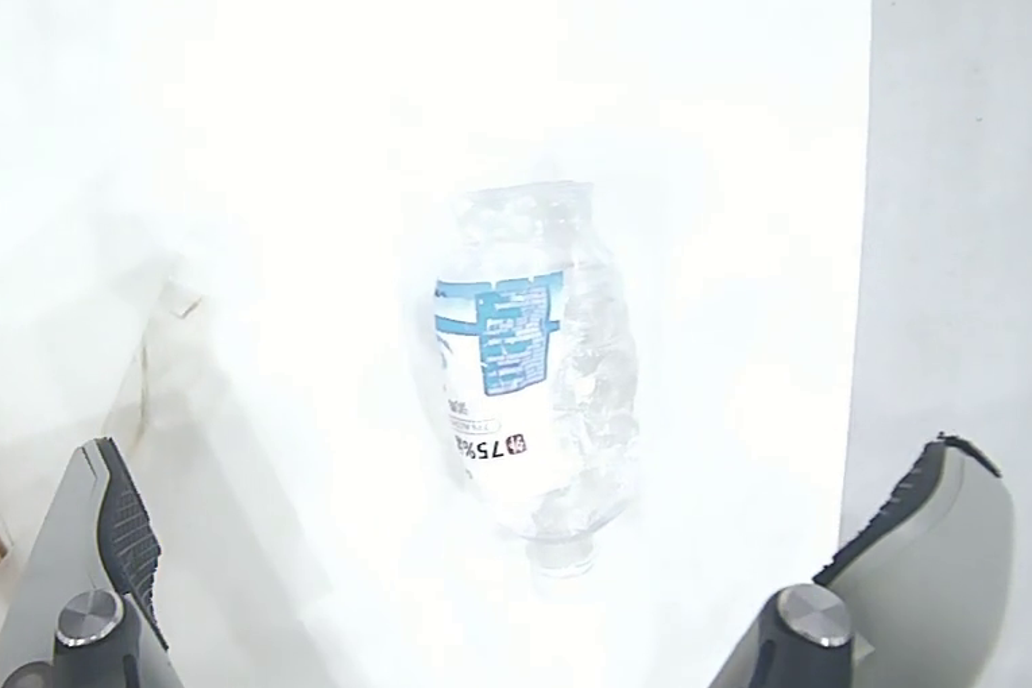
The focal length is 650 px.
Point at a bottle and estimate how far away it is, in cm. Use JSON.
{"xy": [536, 347], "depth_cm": 24.4}
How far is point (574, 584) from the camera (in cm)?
33.7
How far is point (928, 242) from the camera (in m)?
0.809
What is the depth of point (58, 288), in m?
0.307
